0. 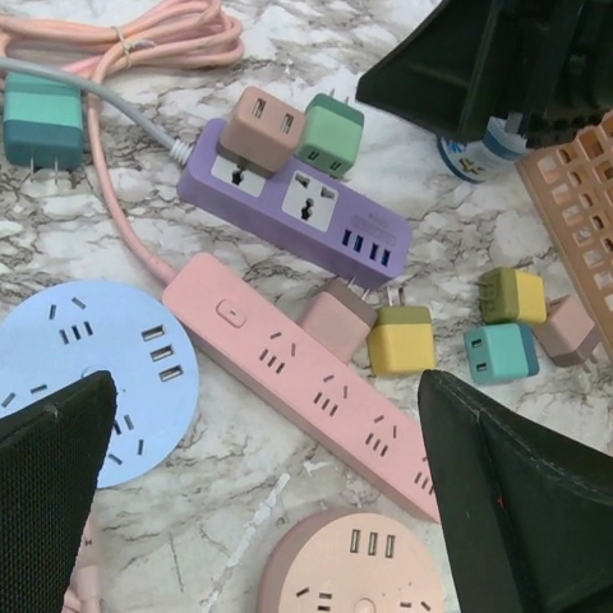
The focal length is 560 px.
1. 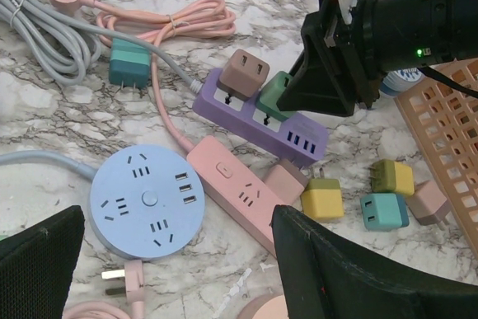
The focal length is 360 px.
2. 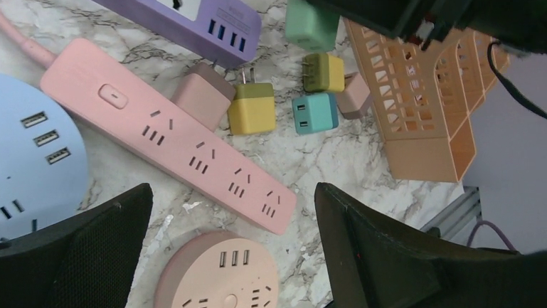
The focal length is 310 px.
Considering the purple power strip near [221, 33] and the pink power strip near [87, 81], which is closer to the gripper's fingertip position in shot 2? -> the pink power strip
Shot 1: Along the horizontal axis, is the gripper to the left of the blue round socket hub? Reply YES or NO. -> NO
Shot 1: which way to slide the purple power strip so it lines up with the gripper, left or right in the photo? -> left
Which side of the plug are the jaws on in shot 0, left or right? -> right
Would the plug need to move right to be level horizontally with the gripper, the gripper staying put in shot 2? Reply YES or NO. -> YES
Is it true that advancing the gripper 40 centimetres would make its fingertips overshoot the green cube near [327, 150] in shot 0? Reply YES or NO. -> YES
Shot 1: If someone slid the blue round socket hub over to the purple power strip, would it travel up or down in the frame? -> up
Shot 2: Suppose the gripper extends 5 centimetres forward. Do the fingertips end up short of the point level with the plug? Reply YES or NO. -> YES
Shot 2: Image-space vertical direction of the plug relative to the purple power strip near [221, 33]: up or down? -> down
